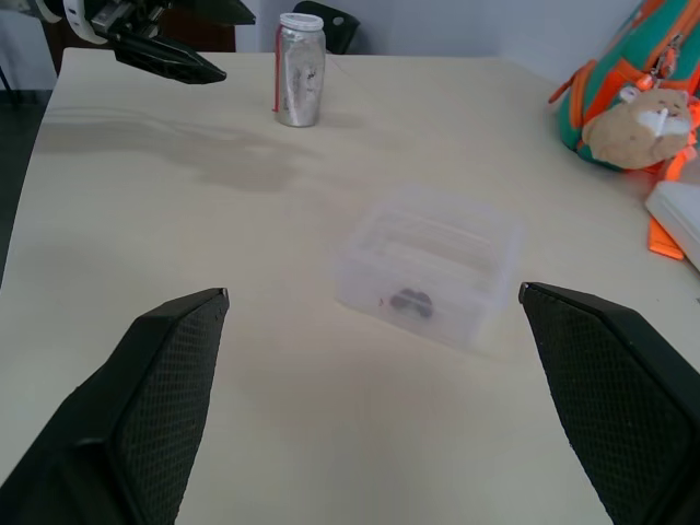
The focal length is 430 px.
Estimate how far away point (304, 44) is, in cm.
43.3
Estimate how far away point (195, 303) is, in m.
0.086
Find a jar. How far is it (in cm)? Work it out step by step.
Location: (298, 70)
Endpoints: (275, 66), (324, 70)
Size in pixels = sqrt((324 - 275)^2 + (70 - 66)^2) = 49 px
Actual size ≈ 5.2 cm
Depth = focal length * actual size / size in pixels = 430 * 5.2 / 49 = 45.6 cm
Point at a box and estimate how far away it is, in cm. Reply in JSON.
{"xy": [429, 260], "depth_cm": 32.3}
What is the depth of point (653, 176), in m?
0.501
